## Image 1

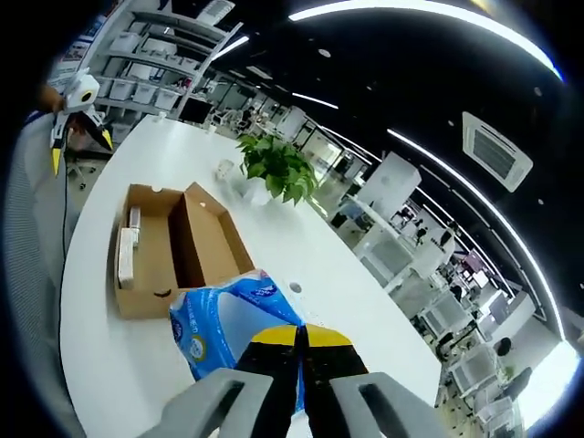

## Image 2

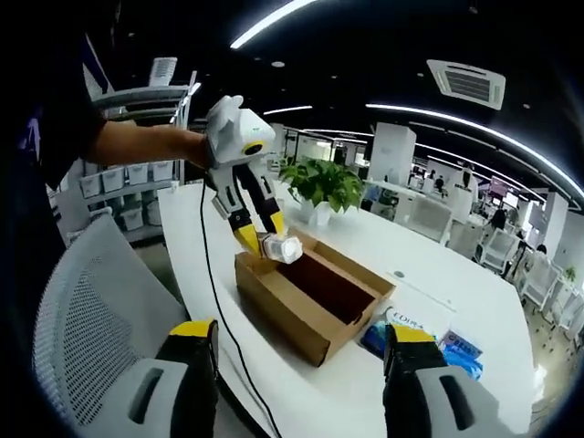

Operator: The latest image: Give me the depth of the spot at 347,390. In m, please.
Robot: The depth at the spot at 347,390 is 0.24 m.
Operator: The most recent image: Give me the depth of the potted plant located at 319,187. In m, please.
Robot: The potted plant located at 319,187 has a depth from the camera of 0.76 m.
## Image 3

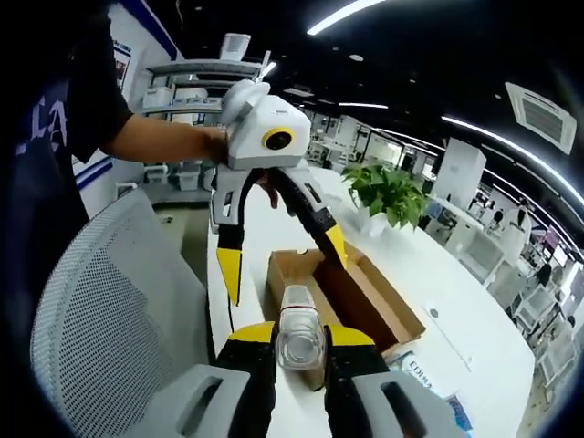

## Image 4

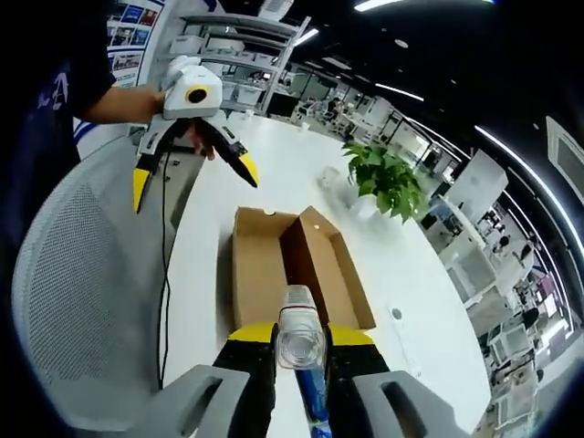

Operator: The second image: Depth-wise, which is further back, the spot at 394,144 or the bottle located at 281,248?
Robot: Of the two, the spot at 394,144 and the bottle located at 281,248, the farther is the spot at 394,144.
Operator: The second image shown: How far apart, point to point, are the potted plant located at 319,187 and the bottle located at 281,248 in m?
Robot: The bottle located at 281,248 lies at a distance from the potted plant located at 319,187 of about 0.59 m.
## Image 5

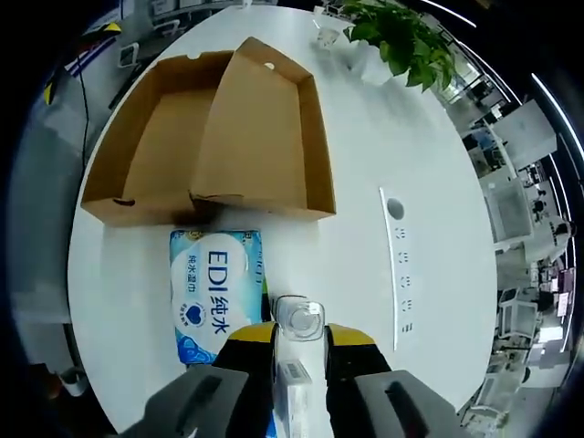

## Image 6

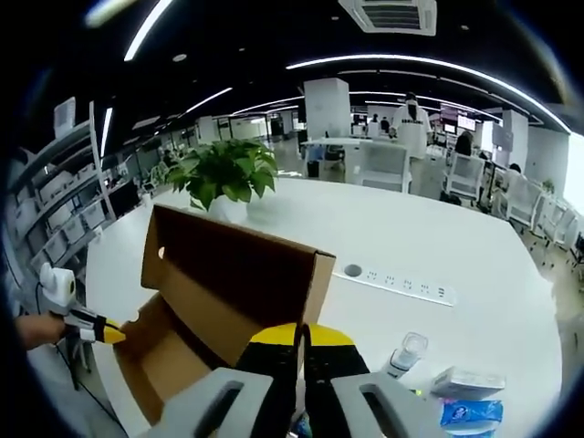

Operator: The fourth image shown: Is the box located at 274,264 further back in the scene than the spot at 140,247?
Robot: Yes.
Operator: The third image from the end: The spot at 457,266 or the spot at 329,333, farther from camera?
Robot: For the spot at 457,266 versus the spot at 329,333, the deeper object is the spot at 457,266.
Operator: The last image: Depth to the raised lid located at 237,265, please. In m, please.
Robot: From where the picture was taken, the raised lid located at 237,265 is about 0.19 m away.
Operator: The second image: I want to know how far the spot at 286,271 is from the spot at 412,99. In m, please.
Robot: The vector from the spot at 286,271 to the spot at 412,99 has a length of 4.20 m.
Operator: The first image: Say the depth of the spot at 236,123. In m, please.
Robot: The range from the camera to the spot at 236,123 is 5.08 m.
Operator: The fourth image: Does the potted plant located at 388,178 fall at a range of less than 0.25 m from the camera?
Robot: No.
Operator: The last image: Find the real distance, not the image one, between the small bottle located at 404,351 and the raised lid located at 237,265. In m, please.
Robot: Straight-line distance, the small bottle located at 404,351 to the raised lid located at 237,265: 0.20 m.
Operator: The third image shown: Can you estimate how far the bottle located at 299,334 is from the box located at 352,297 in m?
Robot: From the box located at 352,297 to the bottle located at 299,334 it is 0.33 m.
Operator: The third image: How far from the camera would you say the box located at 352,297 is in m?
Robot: The depth of the box located at 352,297 is 0.39 m.
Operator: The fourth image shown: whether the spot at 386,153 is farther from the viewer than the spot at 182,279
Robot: Yes.
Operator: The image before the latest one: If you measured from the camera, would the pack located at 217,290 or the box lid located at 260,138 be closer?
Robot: Between the pack located at 217,290 and the box lid located at 260,138, the one closer to the camera is the pack.
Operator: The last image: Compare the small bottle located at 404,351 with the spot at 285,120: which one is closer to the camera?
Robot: From the camera's viewpoint, the closer of the small bottle located at 404,351 and the spot at 285,120 is the small bottle located at 404,351.
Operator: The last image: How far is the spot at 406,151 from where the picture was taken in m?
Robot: By my estimate, the spot at 406,151 is 1.34 m from the camera.
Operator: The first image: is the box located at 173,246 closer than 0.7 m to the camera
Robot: Yes.
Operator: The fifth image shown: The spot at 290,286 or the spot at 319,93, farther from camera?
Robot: Of the spot at 290,286 and the spot at 319,93, the one with the larger depth is the spot at 319,93.
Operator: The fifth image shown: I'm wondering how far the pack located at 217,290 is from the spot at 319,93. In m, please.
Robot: The 3D distance between the spot at 319,93 and the pack located at 217,290 comes to 0.42 m.
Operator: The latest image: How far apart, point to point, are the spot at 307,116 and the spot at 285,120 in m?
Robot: The distance separating the spot at 307,116 and the spot at 285,120 is roughly 0.89 m.
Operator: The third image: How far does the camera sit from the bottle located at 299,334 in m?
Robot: The distance between the lens and the bottle located at 299,334 is 0.10 m.
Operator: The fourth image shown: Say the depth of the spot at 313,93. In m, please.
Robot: The spot at 313,93 appears at a camera distance of 5.30 m.
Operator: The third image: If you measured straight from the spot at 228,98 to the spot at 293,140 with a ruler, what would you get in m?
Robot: The spot at 228,98 and the spot at 293,140 sit about 0.07 m from each other.
